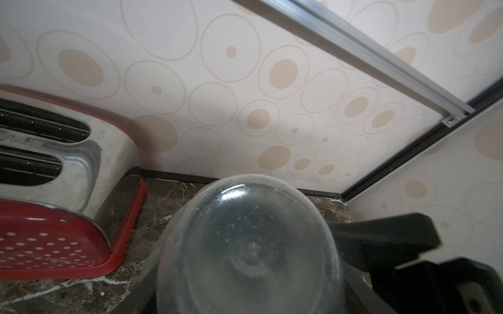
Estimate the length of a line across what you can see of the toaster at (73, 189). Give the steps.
Real size: about 24.5 cm
Opposite edges: (73, 107), (73, 278)
Size in the image = 278 - 107 = 171 px
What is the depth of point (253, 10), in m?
0.272
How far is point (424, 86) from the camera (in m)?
0.391
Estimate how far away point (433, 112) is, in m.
0.503
